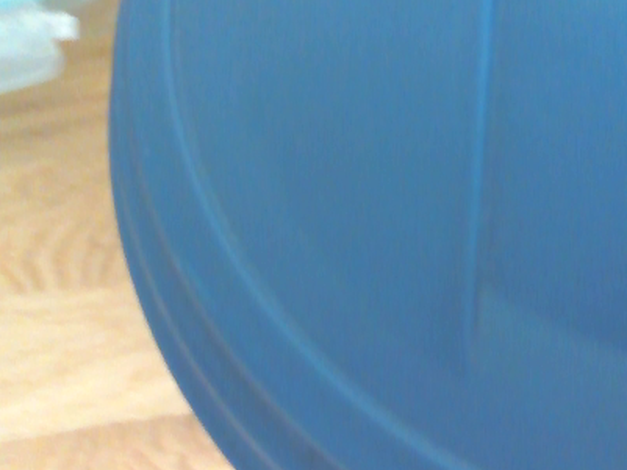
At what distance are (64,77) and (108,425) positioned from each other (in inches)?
4.82

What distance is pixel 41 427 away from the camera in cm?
31.6

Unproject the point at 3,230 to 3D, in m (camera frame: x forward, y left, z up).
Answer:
(0.333, 0.105, 0.002)

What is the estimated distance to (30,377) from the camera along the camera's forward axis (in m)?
0.321

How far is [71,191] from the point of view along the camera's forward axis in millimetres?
332

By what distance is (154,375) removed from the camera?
31.6 centimetres

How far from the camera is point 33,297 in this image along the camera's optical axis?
327 millimetres

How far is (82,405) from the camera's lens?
317 mm

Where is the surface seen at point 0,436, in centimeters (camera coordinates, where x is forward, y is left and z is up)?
(31.8, 10.1, -6.5)

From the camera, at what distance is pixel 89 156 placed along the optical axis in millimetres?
335

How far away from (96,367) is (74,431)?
2.1 cm

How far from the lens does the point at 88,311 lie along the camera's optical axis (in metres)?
0.323

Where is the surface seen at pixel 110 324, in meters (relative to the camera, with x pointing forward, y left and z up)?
(0.321, 0.067, -0.030)

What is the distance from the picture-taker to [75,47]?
0.343 meters
